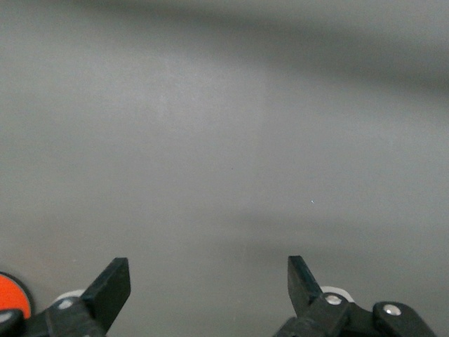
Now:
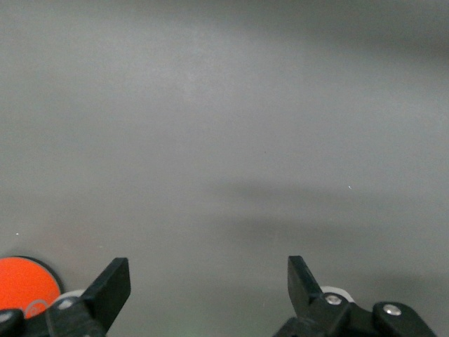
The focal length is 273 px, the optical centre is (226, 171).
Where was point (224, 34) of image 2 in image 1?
[194, 62]
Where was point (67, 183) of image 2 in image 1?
[44, 198]
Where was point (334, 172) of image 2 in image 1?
[298, 187]
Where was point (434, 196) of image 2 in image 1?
[391, 209]
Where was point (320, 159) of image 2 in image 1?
[283, 174]
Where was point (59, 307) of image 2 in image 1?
on the gripper
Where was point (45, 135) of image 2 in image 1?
[25, 152]
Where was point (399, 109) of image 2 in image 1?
[354, 129]
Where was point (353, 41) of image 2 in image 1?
[309, 68]
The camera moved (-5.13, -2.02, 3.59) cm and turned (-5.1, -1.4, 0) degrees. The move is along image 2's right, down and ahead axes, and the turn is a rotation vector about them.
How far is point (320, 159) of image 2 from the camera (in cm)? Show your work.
Match in image 1: (283, 174)
Lens distortion: small
Corrected for the turn = (283, 174) rotated by (5.1, 1.4, 0) degrees = (290, 150)
Shift in x = 290 - 320 = -30 px
Pixels from centre = 290 - 226 = 64 px
Depth = (focal length × move right - pixels from centre × move ahead) / shift = (273 × (-5.13) - 64 × 3.59) / (-30) = (-1400.49 - 229.76) / (-30) = -1630.25 / (-30) = 54.3 cm
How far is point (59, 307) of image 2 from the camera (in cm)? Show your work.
Match in image 1: it moves with the camera, so can't triangulate
Depth ≈ 10.3 cm
